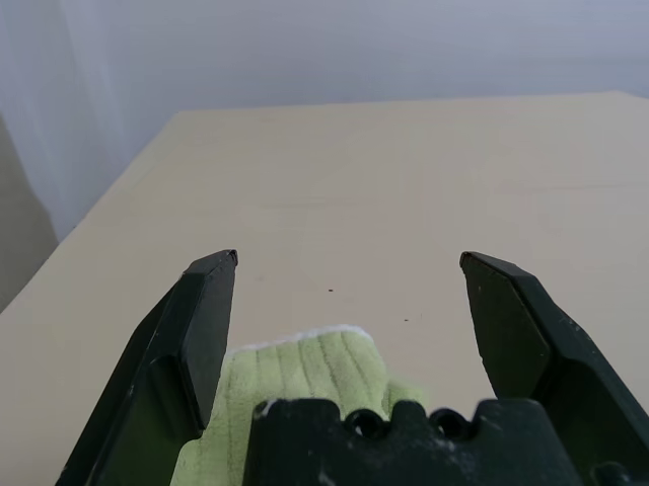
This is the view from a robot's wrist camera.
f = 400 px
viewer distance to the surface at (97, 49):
101 centimeters
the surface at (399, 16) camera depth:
94 centimeters
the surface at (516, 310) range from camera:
9 centimeters
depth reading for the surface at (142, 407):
7 centimeters
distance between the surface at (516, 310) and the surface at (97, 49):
121 centimeters
